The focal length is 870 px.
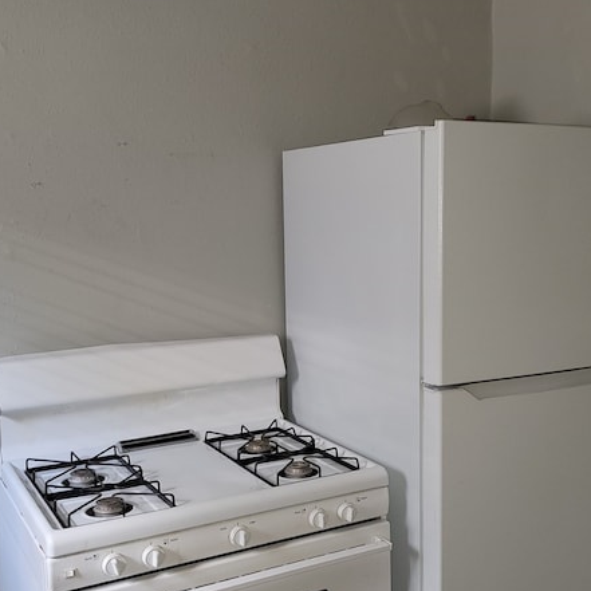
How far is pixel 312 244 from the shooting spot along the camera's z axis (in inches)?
87.6

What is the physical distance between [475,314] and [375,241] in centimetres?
30

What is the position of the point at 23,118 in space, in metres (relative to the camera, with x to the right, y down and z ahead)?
(-0.62, -0.41, 2.06)

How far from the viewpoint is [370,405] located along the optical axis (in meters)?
2.03

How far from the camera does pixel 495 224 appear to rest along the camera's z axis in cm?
182

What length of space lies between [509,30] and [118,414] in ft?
5.35

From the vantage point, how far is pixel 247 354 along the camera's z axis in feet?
7.47

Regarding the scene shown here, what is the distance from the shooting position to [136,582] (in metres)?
1.62

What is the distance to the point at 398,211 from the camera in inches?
73.7

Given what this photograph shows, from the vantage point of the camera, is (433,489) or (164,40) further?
(164,40)

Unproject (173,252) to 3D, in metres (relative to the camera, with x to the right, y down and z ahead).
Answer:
(-0.31, -0.11, 2.25)

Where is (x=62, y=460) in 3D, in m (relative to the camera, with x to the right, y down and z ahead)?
(-0.54, 0.39, 2.04)

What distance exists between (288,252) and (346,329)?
33 centimetres

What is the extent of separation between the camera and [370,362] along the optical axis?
2.02 meters

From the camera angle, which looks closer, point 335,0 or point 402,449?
point 402,449

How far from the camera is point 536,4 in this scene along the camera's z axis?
8.35 feet

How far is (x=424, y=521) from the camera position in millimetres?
1865

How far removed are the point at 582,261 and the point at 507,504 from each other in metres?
0.57

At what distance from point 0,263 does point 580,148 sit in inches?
53.1

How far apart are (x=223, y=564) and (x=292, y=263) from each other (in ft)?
2.93

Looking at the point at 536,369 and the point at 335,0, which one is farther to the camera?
the point at 335,0
